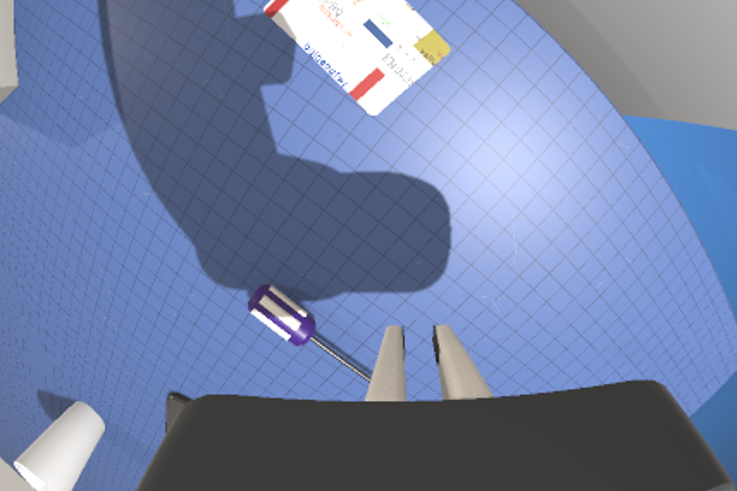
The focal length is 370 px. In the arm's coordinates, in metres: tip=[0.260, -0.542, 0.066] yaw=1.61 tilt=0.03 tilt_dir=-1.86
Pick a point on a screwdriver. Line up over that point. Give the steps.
Screwdriver: pixel (290, 321)
Going straight down, the gripper lands at: (412, 252)
Offset right in the image ≈ -0.068 m
Offset up in the image ≈ -0.034 m
Image right, in the arm's axes = (cos(yaw), sin(yaw)) = (cos(1.61), sin(1.61)) = (-0.039, 0.999)
Image up, in the arm's axes = (-sin(yaw), cos(yaw)) = (-0.999, -0.039)
Move = offset right × image right + offset up × image up = -0.068 × (-0.039, 0.999) + (-0.034) × (-0.999, -0.039) = (0.037, -0.067) m
Goal = tip + move = (0.260, -0.542) + (0.037, -0.067) = (0.297, -0.609) m
Length of the move = √(0.037² + (-0.067)²) = 0.077 m
Lined up before moving (within 0.02 m)? 0.077 ≥ 0.02, so no
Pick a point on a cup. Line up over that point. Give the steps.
Cup: pixel (61, 452)
Going straight down, the gripper lands at: (412, 252)
Offset right in the image ≈ -0.328 m
Offset up in the image ≈ -0.177 m
Image right, in the arm's axes = (cos(yaw), sin(yaw)) = (cos(1.61), sin(1.61)) = (-0.039, 0.999)
Image up, in the arm's axes = (-sin(yaw), cos(yaw)) = (-0.999, -0.039)
Move = offset right × image right + offset up × image up = -0.328 × (-0.039, 0.999) + (-0.177) × (-0.999, -0.039) = (0.190, -0.321) m
Goal = tip + move = (0.260, -0.542) + (0.190, -0.321) = (0.450, -0.863) m
Length of the move = √(0.190² + (-0.321)²) = 0.373 m
Lined up before moving (within 0.02 m)? 0.373 ≥ 0.02, so no
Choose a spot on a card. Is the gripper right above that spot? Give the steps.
Card: pixel (357, 28)
Going straight down, the gripper lands at: (412, 252)
Offset right in the image ≈ -0.027 m
Offset up in the image ≈ 0.120 m
Image right, in the arm's axes = (cos(yaw), sin(yaw)) = (cos(1.61), sin(1.61)) = (-0.039, 0.999)
Image up, in the arm's axes = (-sin(yaw), cos(yaw)) = (-0.999, -0.039)
Move = offset right × image right + offset up × image up = -0.027 × (-0.039, 0.999) + 0.120 × (-0.999, -0.039) = (-0.119, -0.032) m
Goal = tip + move = (0.260, -0.542) + (-0.119, -0.032) = (0.141, -0.574) m
Length of the move = √((-0.119)² + (-0.032)²) = 0.123 m
Lined up (within 0.02 m)? 0.123 ≥ 0.02, so no
